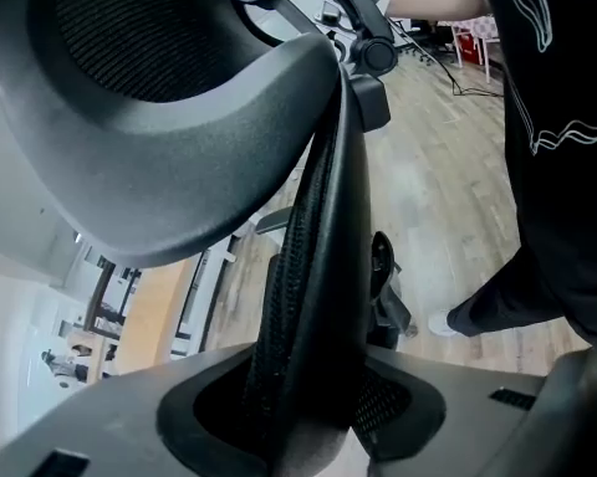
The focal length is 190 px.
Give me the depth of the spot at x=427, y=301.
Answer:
80.4 centimeters, roughly.
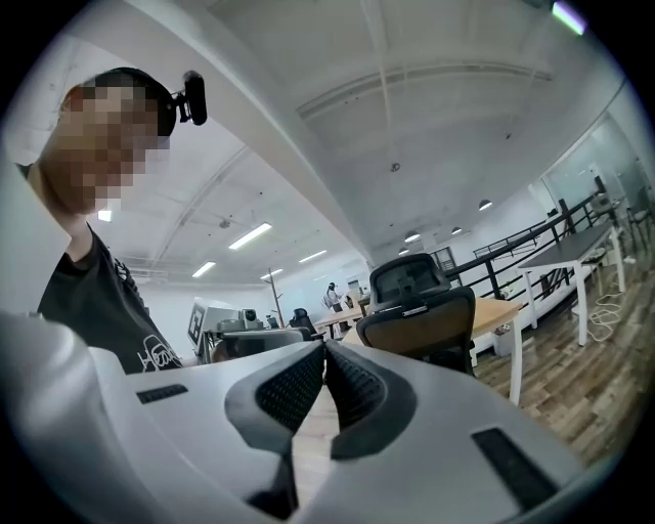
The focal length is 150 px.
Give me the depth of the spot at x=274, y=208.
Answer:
357.0 centimeters, roughly.
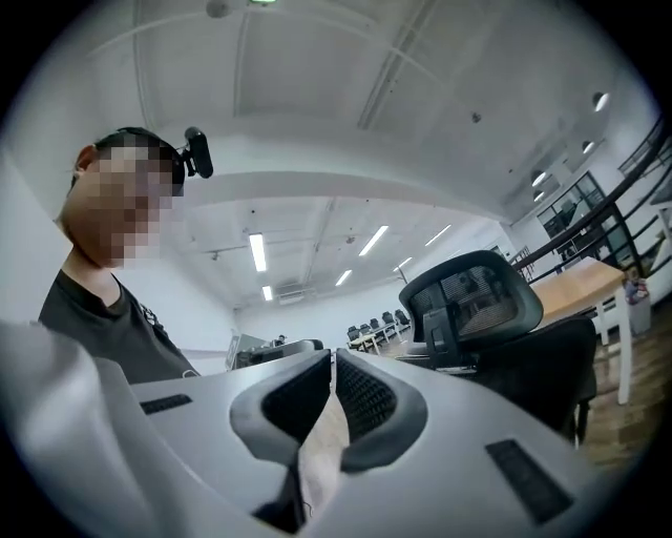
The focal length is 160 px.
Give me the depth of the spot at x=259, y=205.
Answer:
238.1 centimeters, roughly.
